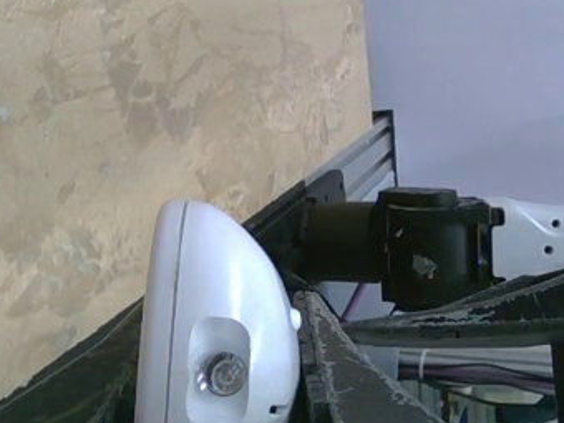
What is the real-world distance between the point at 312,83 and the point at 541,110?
30.2 cm

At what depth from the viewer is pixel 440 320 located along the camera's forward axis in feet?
0.618

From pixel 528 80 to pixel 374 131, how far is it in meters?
0.174

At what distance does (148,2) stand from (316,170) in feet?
0.861

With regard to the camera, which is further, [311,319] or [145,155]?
[145,155]

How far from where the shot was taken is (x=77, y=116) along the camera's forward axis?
1.052ft

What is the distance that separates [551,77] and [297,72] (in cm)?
33.0

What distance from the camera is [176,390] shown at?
8.5cm

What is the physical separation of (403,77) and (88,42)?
20.83 inches

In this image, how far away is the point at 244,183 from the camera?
0.482 meters

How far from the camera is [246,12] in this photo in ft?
1.571

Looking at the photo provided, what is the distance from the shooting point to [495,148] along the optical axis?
790mm

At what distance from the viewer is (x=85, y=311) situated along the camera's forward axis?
1.082ft

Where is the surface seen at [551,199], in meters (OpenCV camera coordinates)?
(0.298, -0.013, 0.788)

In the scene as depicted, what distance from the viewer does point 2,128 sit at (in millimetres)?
280

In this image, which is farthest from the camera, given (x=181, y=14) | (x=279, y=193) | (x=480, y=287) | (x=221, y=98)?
(x=279, y=193)

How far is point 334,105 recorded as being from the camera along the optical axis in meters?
0.646

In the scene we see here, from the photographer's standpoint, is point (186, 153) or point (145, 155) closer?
point (145, 155)

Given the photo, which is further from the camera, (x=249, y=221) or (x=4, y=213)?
(x=249, y=221)

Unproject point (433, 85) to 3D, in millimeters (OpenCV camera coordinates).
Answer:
(169, -141, 792)

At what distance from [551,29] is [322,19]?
27.2 centimetres

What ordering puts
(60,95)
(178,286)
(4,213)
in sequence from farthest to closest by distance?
1. (60,95)
2. (4,213)
3. (178,286)

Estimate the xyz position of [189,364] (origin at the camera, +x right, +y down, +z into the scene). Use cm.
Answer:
(-1.1, 1.8, 8.6)
